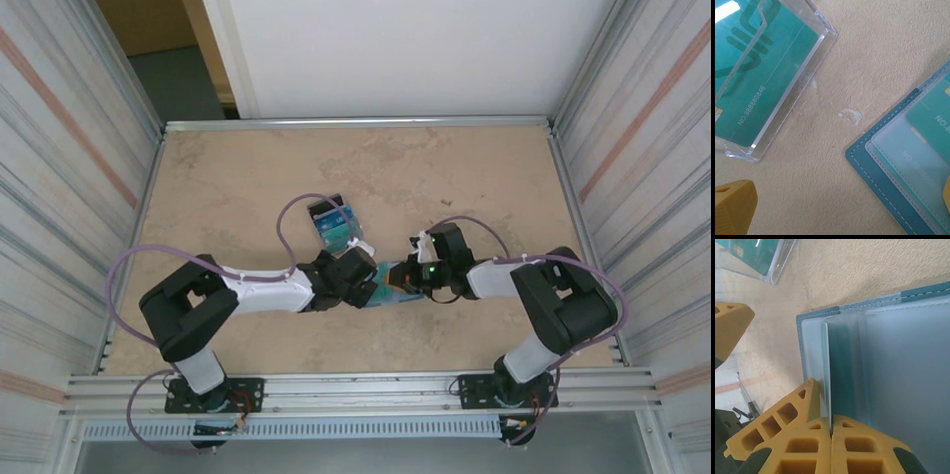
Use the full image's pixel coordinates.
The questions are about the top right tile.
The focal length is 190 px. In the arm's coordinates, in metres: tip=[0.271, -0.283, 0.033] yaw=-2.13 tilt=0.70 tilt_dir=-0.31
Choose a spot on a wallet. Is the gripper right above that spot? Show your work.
Wallet: at (888, 181)
Going straight down, the gripper lands at: (855, 181)
Gap right in the picture ≈ 0.018 m
Gap up in the picture ≈ 0.001 m
Picture right, in the arm's axes = (cos(yaw), sin(yaw)) = (cos(-2.13), sin(-2.13)) = (-0.531, -0.848)
Picture up, in the arm's axes = (-sin(yaw), cos(yaw)) = (0.848, -0.531)
Move = gap right * picture right + gap up * picture up = 0.018 * (-0.531, -0.848) + 0.001 * (0.848, -0.531) = (-0.009, -0.016) m
Target = tip + move = (0.271, -0.283) + (-0.009, -0.016) = (0.262, -0.299) m
Distance to move = sqrt((-0.009)^2 + (-0.016)^2) = 0.018 m
Lined up (within 0.02 m)? 0.018 < 0.02, so yes
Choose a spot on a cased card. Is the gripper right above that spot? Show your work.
Cased card: at (747, 64)
Going straight down, the gripper lands at: (855, 181)
Gap right in the picture ≈ -0.057 m
Gap up in the picture ≈ 0.065 m
Picture right, in the arm's axes = (cos(yaw), sin(yaw)) = (cos(-2.13), sin(-2.13)) = (-0.531, -0.848)
Picture up, in the arm's axes = (-sin(yaw), cos(yaw)) = (0.848, -0.531)
Move = gap right * picture right + gap up * picture up = -0.057 * (-0.531, -0.848) + 0.065 * (0.848, -0.531) = (0.085, 0.014) m
Target = tip + move = (0.271, -0.283) + (0.085, 0.014) = (0.356, -0.269) m
Distance to move = sqrt(0.085^2 + 0.014^2) = 0.086 m
Lined up (within 0.02 m)? 0.086 >= 0.02, so no
